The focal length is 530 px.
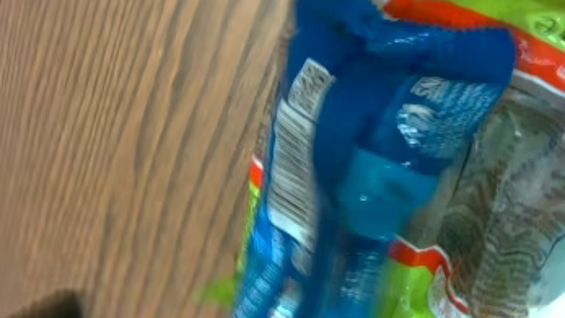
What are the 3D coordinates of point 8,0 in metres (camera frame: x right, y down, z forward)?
(-0.117, -0.068, 0.233)

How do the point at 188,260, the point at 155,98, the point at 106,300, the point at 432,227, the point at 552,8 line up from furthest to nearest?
the point at 106,300
the point at 188,260
the point at 155,98
the point at 432,227
the point at 552,8

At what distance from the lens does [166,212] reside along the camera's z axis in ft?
0.787

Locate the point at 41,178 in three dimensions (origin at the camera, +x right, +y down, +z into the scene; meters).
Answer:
(-0.116, 0.009, 0.267)

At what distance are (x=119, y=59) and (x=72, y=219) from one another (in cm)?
9.2

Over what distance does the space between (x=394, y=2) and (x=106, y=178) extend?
6.32 inches

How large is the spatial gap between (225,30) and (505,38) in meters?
0.104

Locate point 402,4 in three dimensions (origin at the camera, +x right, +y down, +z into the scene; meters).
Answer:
(0.034, -0.043, 0.143)

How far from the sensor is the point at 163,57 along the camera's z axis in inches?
8.25

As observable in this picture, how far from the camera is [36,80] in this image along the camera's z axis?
24.4cm

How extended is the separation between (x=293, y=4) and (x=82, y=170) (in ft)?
0.444

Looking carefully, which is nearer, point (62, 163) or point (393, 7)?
point (393, 7)

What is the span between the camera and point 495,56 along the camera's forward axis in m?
0.125

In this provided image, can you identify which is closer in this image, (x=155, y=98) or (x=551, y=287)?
(x=551, y=287)

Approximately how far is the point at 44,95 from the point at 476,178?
0.192m

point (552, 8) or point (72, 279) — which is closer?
point (552, 8)

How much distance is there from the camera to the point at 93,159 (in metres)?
0.247

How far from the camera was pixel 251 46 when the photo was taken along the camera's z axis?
19.1 centimetres

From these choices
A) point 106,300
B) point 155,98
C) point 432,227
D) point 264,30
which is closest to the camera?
point 432,227

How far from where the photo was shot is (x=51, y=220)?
275 millimetres

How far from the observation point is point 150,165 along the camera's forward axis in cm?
23.3

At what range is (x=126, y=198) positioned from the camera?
24.7 centimetres

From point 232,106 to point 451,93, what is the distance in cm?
9.8
